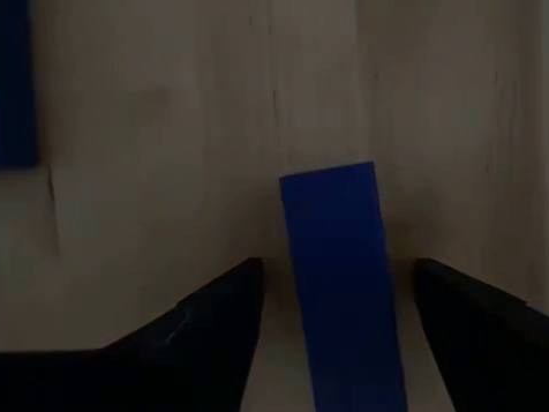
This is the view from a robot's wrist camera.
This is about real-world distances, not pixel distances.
Between point <488, 314> and point <370, 215>, the distance is 3.3 cm.
Point <512, 247> is at a depth of 10.0 cm.
The 3D distance between point <108, 30> and point <512, 247> comes to 13.0 cm.
Point <370, 215> is at a depth of 8.8 cm.
Between point <488, 314> and point <302, 96>, the one that comes first in depth is point <488, 314>.
